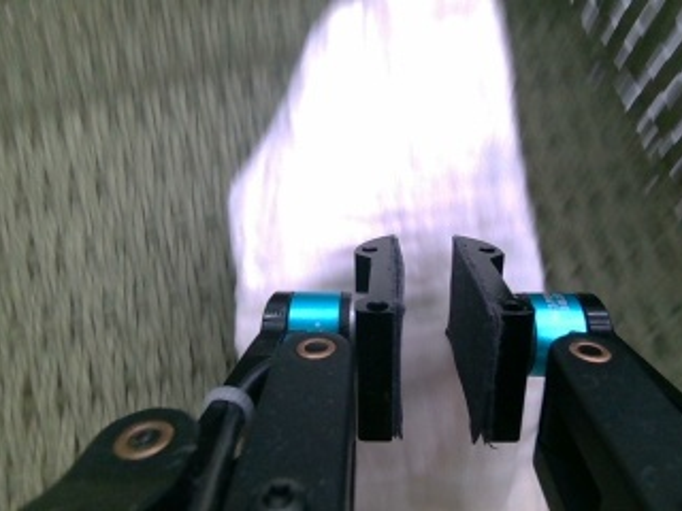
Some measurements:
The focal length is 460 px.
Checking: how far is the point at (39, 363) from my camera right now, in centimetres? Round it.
15 centimetres.

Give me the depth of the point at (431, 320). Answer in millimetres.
141 millimetres.

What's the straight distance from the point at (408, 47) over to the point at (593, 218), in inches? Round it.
4 inches.

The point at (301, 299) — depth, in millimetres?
88 millimetres.

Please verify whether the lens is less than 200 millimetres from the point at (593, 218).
Yes.

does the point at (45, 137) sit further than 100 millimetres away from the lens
Yes.

